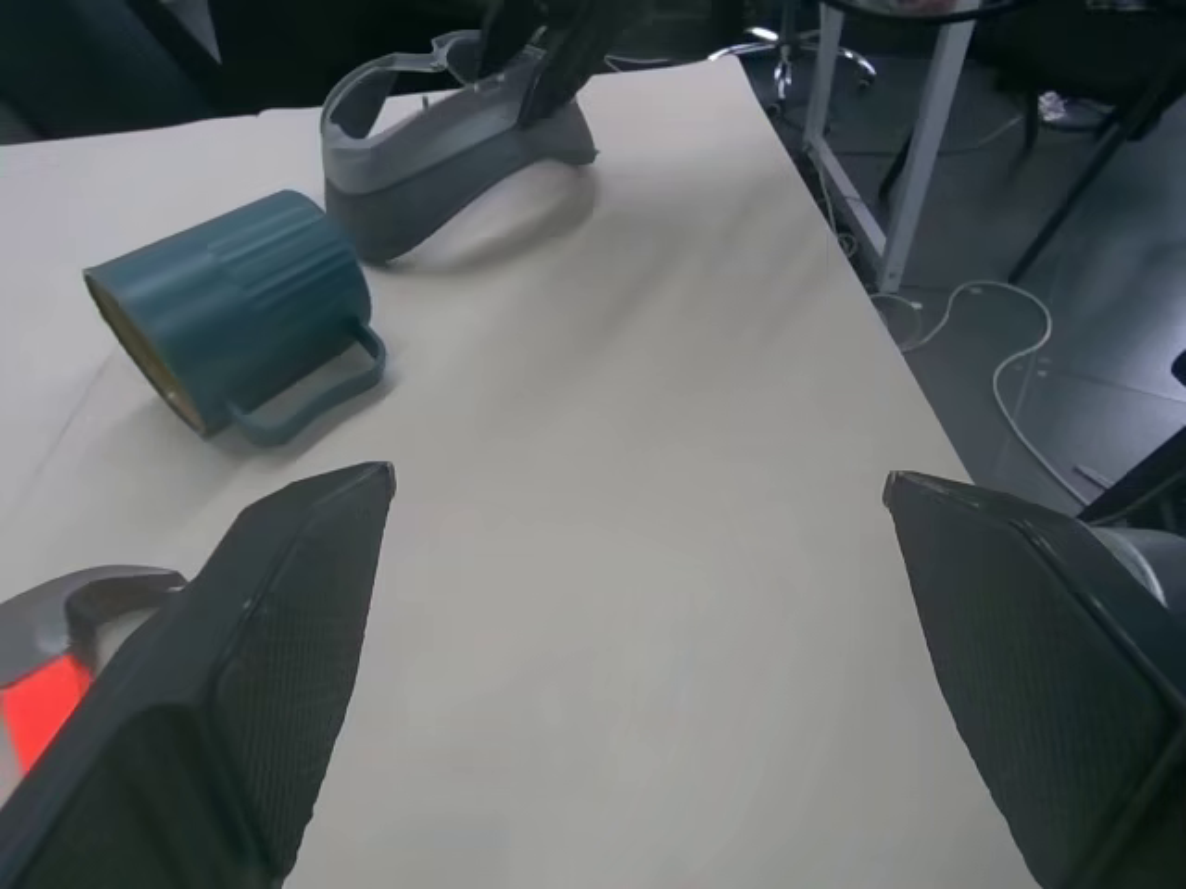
Turning the picture 90 degrees anticlockwise into portrait, which half would hold the handle, the top or bottom?
bottom
Pulling the handle to centre it in the picture: is the leading edge its right or left side?
right
